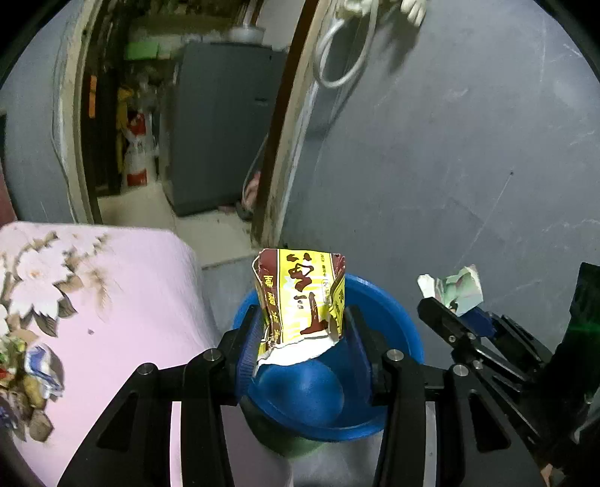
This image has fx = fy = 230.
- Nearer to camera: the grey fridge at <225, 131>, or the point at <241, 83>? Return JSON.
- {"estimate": "point at <241, 83>"}
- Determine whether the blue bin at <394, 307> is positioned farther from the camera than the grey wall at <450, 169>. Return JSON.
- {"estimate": false}
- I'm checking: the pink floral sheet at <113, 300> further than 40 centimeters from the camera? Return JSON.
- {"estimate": false}
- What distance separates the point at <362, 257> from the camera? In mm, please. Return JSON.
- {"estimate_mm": 748}
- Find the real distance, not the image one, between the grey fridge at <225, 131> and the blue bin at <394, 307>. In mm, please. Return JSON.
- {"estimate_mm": 971}
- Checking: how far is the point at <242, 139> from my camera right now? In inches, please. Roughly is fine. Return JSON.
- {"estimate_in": 38}
